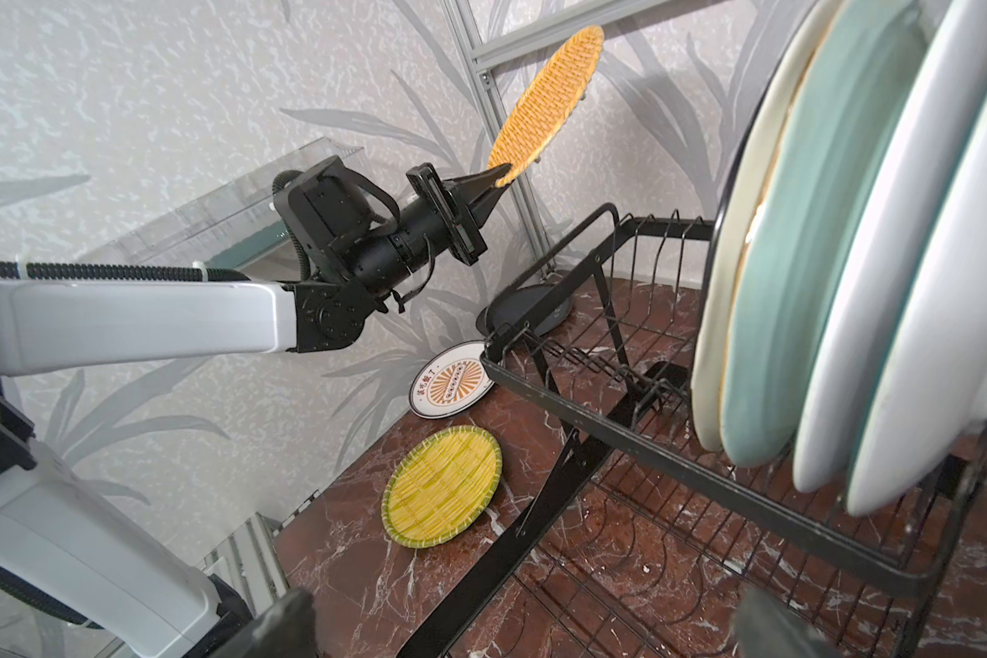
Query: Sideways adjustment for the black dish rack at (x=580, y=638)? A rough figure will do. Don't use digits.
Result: Five centimetres to the right.
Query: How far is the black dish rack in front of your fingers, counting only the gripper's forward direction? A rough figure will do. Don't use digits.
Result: Nineteen centimetres.
